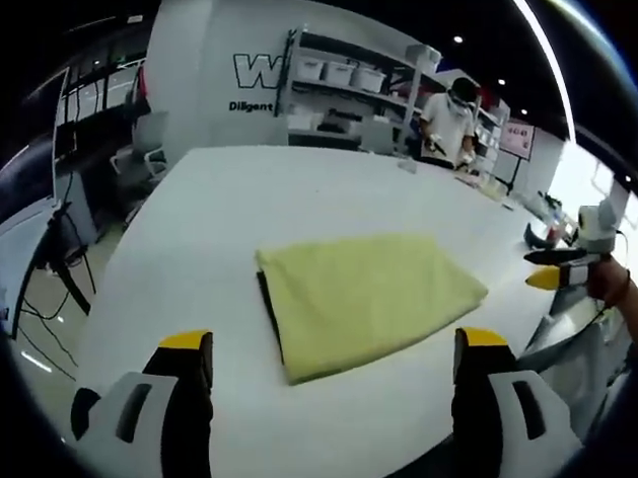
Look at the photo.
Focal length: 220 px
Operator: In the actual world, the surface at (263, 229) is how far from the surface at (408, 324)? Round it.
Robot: About 26 centimeters
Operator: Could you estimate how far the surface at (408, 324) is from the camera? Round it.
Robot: About 25 centimeters
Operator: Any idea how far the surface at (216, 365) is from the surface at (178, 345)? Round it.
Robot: About 12 centimeters
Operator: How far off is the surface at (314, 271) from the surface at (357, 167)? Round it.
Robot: About 55 centimeters
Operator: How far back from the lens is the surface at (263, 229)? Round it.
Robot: About 35 centimeters
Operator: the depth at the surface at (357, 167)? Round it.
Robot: About 72 centimeters
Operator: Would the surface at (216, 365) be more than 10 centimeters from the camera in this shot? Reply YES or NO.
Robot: YES
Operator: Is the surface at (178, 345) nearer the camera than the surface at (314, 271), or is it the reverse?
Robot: The surface at (178, 345)
